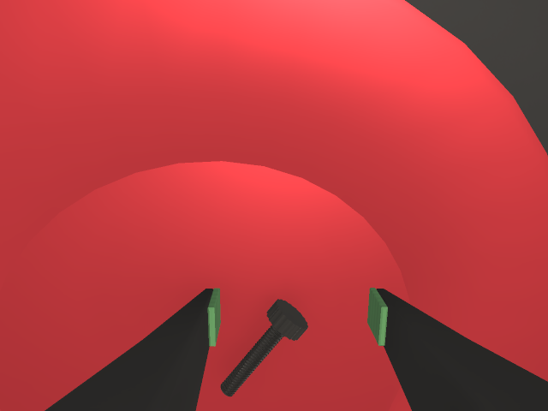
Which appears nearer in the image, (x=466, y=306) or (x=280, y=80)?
(x=280, y=80)

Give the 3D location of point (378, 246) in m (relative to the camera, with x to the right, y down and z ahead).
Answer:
(0.038, 0.015, 0.139)

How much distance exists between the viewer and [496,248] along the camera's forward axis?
0.136 metres

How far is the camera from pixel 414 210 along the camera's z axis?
0.132m

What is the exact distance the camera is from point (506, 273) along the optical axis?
0.456 ft

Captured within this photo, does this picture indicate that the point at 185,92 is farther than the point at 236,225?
No

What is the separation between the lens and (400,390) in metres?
0.160

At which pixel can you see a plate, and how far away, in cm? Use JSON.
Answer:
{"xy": [258, 193], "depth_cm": 12.6}

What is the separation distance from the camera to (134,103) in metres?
0.107

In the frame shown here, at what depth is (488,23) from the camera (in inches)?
4.92

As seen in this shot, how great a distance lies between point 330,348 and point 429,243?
5.6cm

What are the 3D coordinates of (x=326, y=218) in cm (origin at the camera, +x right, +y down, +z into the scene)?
(1.8, 0.5, 13.3)

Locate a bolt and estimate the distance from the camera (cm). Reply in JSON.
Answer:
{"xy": [282, 325], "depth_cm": 12.7}

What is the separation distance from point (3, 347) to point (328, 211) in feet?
0.393

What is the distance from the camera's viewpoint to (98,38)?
0.322ft

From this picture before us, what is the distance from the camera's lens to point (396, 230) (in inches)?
5.35

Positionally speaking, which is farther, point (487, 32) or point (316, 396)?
point (316, 396)

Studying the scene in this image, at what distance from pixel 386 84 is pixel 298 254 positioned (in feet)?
0.206
